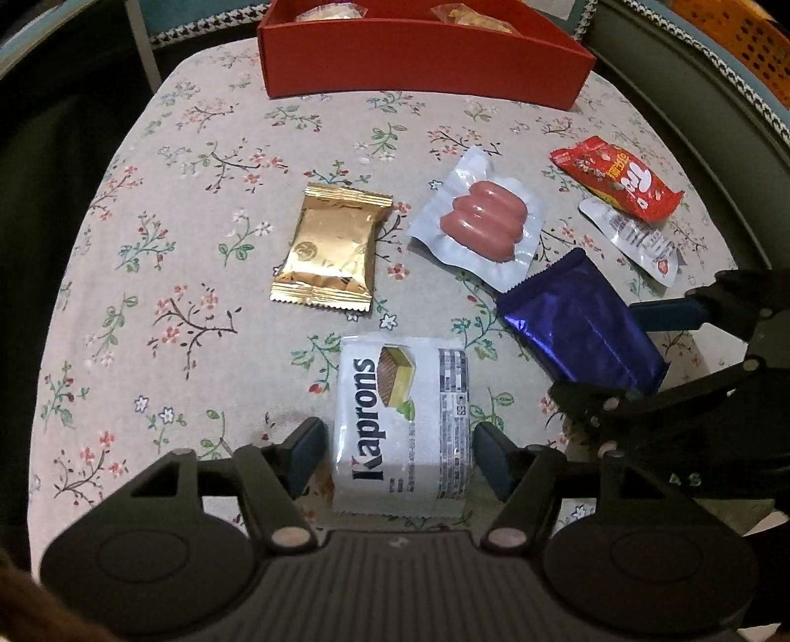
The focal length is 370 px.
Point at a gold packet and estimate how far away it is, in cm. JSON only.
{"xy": [328, 246], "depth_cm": 18.2}
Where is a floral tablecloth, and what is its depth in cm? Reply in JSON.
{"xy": [173, 222], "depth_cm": 19.4}
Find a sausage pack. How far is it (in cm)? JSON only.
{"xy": [481, 222], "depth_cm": 19.5}
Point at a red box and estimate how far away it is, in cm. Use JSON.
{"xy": [419, 73], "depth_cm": 24.2}
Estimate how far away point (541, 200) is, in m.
0.225
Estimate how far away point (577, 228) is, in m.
0.222
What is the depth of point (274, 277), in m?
0.186
